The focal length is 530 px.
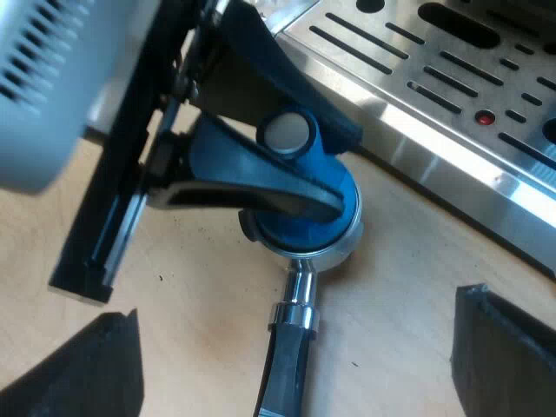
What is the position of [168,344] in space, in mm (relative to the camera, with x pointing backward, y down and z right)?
(-310, 74, -69)

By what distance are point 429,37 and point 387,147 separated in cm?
7.5

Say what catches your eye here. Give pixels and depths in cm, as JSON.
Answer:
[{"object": "metal holder", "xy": [340, 246], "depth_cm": 26.1}, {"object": "blue tamper", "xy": [346, 184], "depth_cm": 25.2}, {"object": "pale wooden table", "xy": [200, 330], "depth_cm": 31.1}, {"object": "espresso machine", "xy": [452, 78], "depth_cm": 31.2}]

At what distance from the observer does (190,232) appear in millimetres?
346

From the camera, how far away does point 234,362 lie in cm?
30.0

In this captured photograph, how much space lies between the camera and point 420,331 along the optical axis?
29.7 centimetres

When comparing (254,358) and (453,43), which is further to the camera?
(453,43)

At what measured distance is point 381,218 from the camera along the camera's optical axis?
33.5 centimetres

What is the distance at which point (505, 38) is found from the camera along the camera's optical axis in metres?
0.323

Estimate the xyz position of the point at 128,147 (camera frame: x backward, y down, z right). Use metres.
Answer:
(-0.179, -0.024, -0.053)

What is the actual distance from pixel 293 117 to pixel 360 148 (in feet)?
0.530

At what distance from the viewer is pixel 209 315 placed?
315 mm

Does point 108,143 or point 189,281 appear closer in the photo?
point 108,143

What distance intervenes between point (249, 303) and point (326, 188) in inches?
4.99

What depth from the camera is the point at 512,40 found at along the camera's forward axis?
1.055 feet

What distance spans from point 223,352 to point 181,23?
0.184 metres

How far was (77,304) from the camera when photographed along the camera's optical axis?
0.330 meters

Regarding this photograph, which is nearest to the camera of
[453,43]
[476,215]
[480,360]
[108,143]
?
[480,360]
